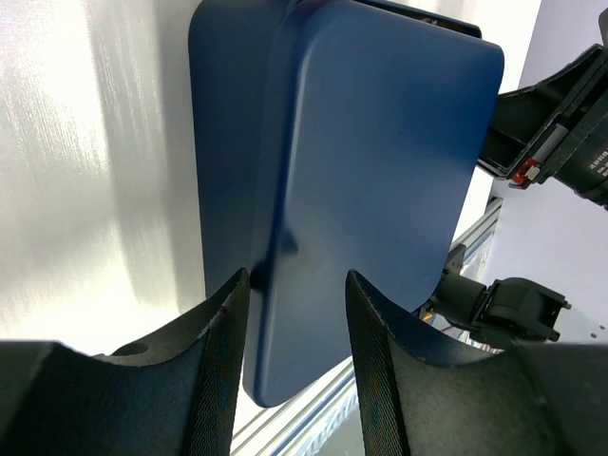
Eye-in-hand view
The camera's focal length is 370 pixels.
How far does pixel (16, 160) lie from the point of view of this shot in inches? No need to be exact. 5
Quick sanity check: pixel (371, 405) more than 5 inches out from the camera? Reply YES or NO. NO
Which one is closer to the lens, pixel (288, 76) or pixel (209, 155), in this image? pixel (288, 76)
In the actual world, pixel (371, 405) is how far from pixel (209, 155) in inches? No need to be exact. 5
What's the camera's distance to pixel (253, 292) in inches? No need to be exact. 6
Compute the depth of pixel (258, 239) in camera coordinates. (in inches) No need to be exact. 6
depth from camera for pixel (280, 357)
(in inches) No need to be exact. 7
